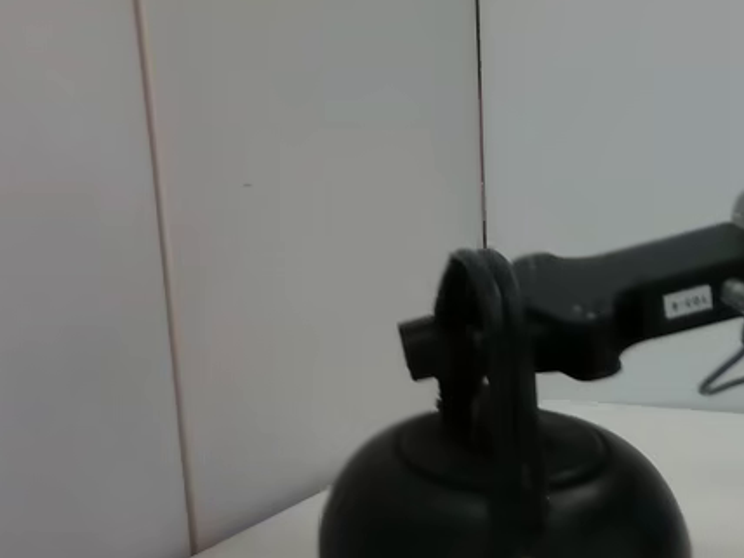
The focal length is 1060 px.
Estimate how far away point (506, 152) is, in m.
0.886
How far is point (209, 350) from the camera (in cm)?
63.3
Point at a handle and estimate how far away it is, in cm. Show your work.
Location: (518, 477)
Opposite edges: (472, 251), (501, 523)
Span in the image = √((501 - 472)² + (523 - 251)²) = 274 px
Physical span ≈ 8.9 cm
Distance = focal length · physical span / span in the image = 1060 · 8.9 / 274 = 34.4 cm
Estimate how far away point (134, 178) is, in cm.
57.6
